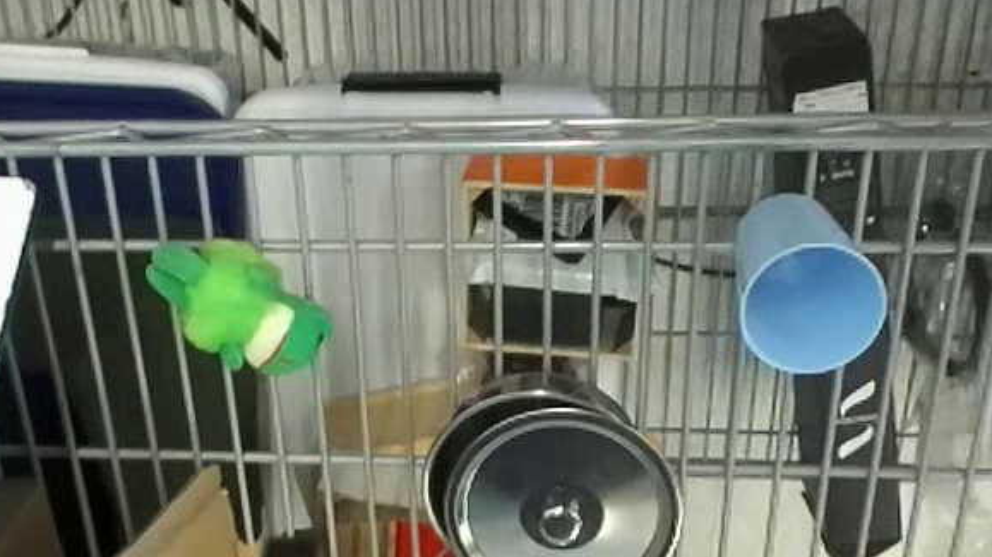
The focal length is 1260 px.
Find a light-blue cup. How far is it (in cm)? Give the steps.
Location: (807, 278)
Opposite edges: (811, 199), (811, 372)
Apparent size = 372 - 199 = 173 px
Real size ≈ 6.5 cm
Depth = focal length × real size / apparent size = 1260 × 6.5 / 173 = 47.3 cm
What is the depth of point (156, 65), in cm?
93.2
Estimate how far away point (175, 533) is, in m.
0.557
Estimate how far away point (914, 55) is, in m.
1.091
